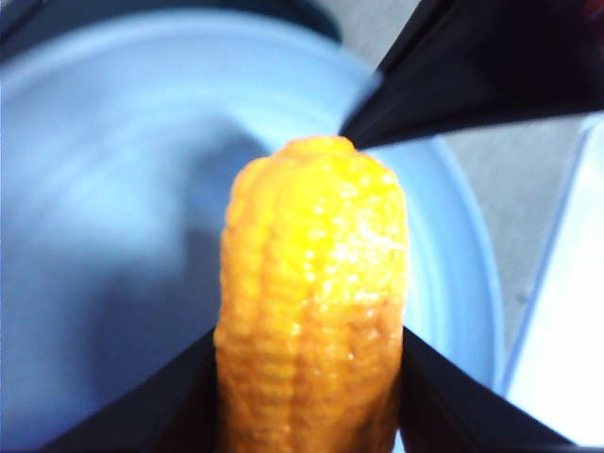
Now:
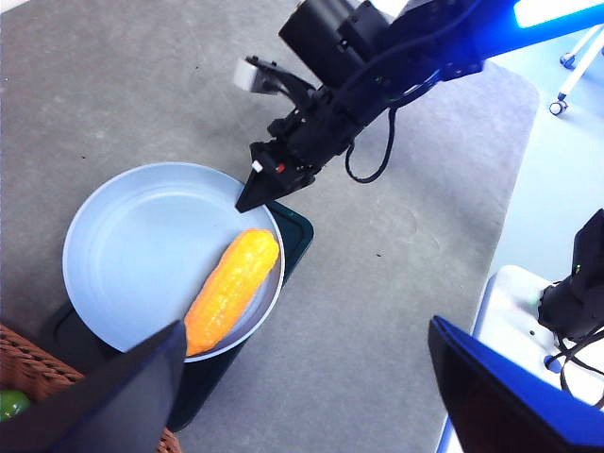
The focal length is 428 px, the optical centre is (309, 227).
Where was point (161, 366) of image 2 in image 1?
on the gripper
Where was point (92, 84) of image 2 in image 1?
out of view
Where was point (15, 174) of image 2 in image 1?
out of view
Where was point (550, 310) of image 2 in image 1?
out of view
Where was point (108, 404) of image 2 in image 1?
on the gripper
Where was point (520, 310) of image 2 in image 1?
out of view
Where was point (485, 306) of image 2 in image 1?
[575, 177]
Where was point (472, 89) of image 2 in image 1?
out of view
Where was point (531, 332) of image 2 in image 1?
out of view
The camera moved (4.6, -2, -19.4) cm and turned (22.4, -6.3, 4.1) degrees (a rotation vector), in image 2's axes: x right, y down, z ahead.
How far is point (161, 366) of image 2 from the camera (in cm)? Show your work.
Same point in image 1: it moves with the camera, so can't triangulate
Depth ≈ 10.4 cm
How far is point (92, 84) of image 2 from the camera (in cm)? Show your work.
Same point in image 1: out of view, so can't triangulate
Depth ≈ 60.1 cm
